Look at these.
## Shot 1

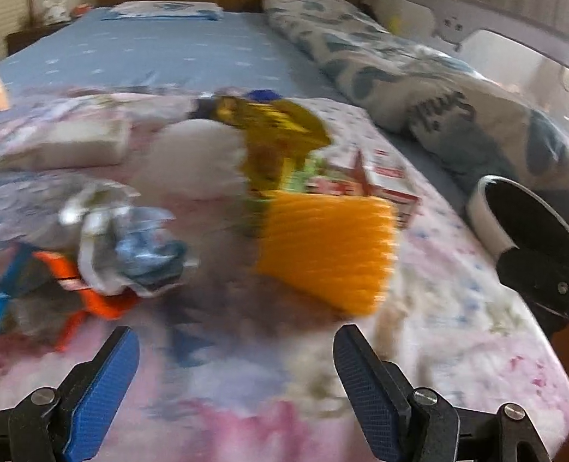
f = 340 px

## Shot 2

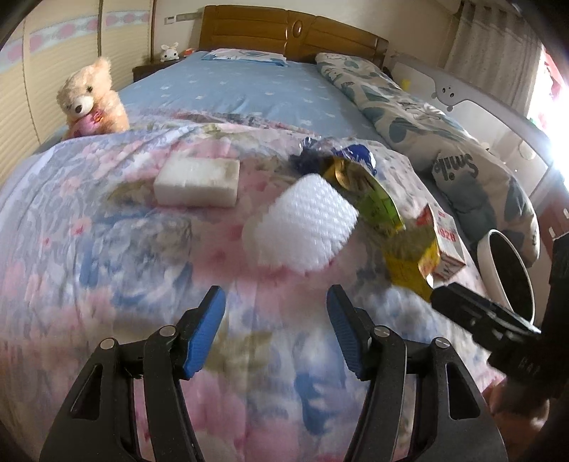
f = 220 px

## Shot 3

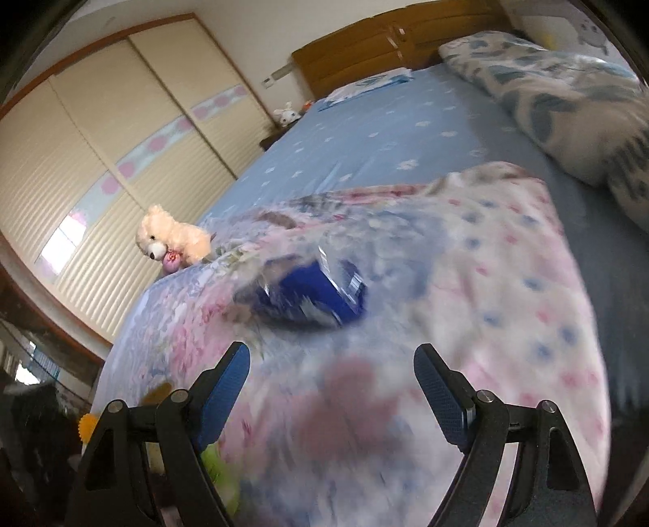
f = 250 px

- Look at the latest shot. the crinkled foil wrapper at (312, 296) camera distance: 15.3 centimeters
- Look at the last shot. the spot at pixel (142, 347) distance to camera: 34.2 centimeters
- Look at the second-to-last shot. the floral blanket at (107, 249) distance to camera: 15.5 centimeters
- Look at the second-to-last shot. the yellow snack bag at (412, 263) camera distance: 14.4 centimeters
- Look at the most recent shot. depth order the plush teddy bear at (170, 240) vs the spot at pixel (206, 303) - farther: The plush teddy bear at (170, 240)
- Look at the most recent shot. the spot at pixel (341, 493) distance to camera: 9.7 centimeters
